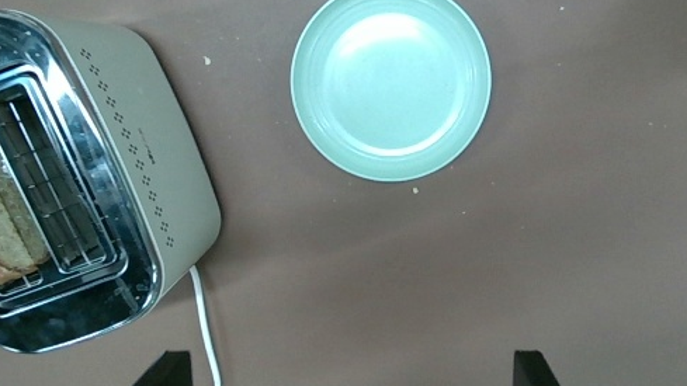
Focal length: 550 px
Does the gripper move away from the toaster when it travels right? -> Yes
Quick one: in the image, is the toaster right of the blue plate at x=389, y=66 or left of it? -> Left
Should the gripper move down or up in the image to line up with the toaster? -> Up
